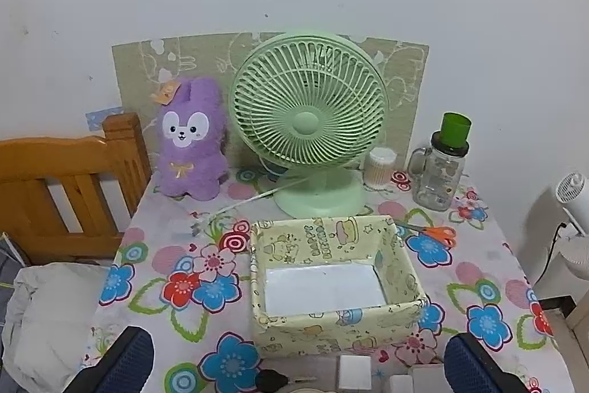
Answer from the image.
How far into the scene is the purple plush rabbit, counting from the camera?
61.5 cm.
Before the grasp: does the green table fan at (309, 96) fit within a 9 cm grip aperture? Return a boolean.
False
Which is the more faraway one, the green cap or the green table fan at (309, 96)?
The green cap.
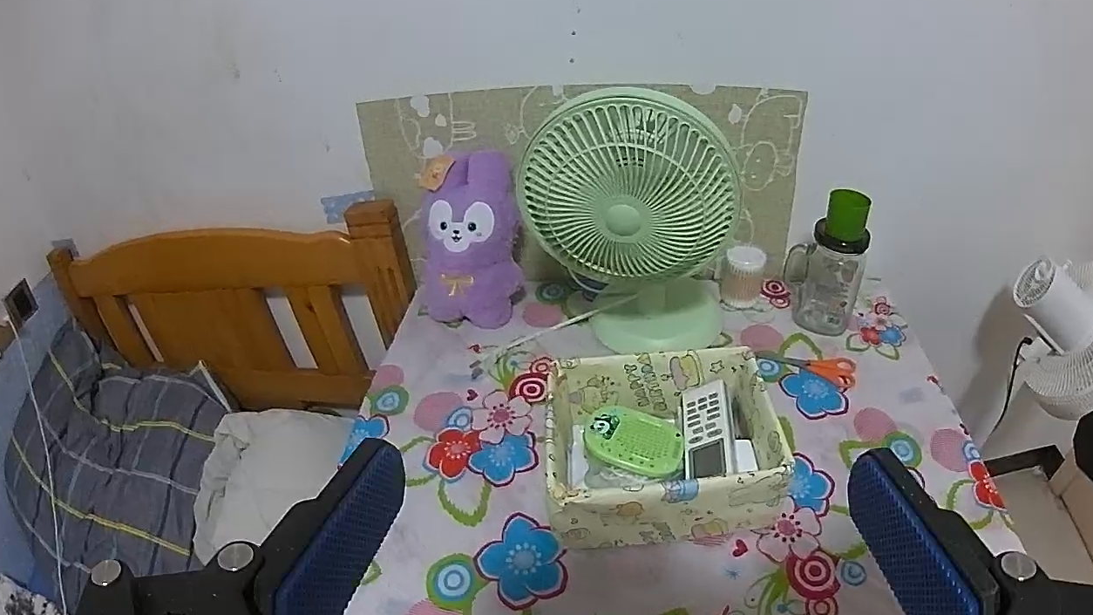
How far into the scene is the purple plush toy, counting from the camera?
67.1 cm.
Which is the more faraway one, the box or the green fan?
The green fan.
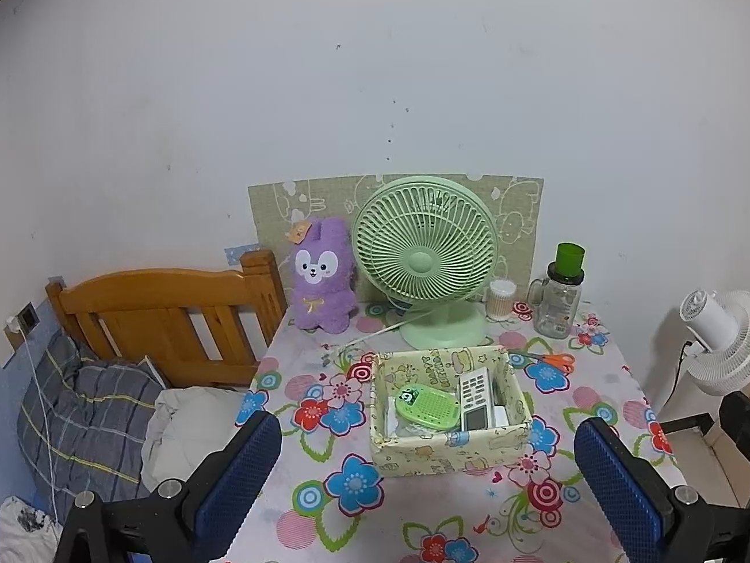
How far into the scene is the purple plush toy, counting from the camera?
67.7 cm.
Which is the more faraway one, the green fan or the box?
The green fan.
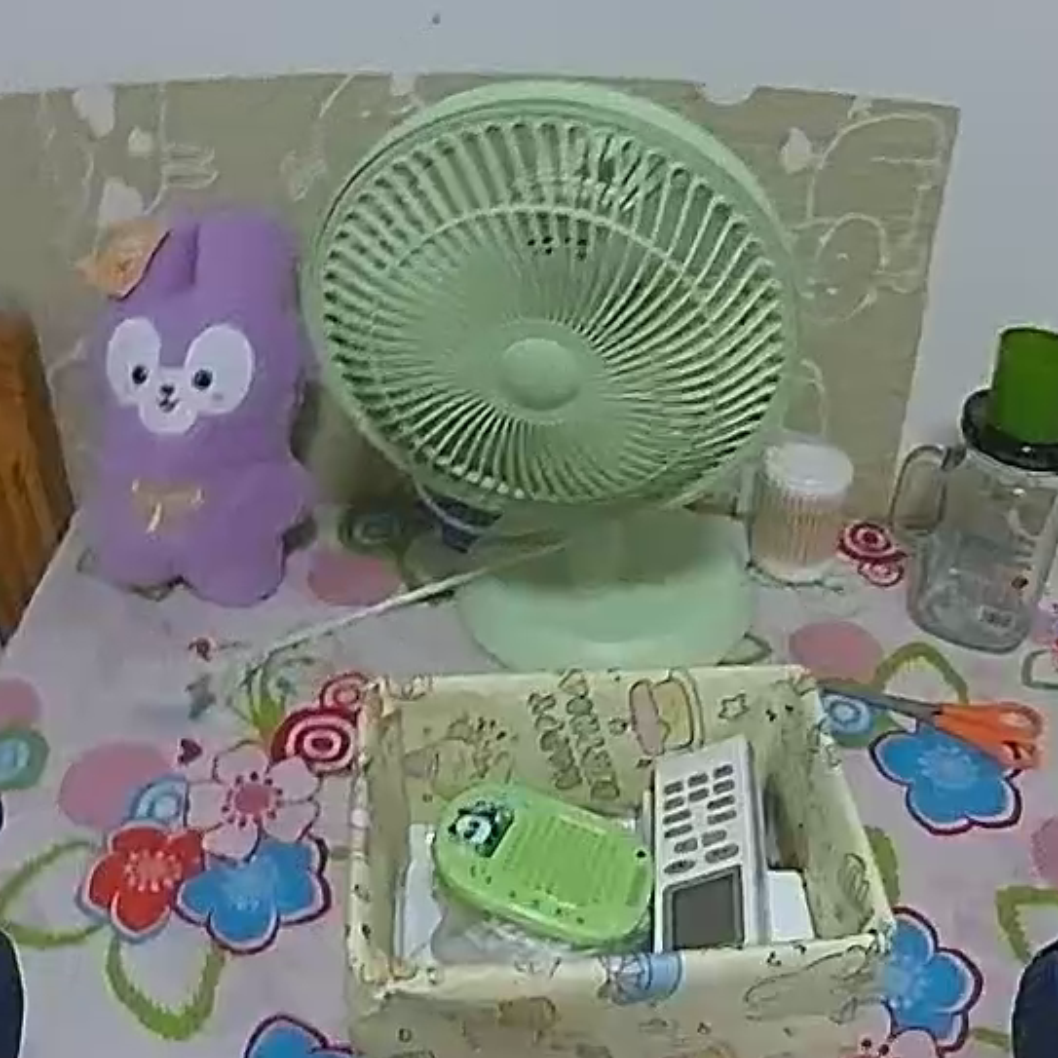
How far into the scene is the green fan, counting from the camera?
48.2 cm.
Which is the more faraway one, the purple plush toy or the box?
The purple plush toy.
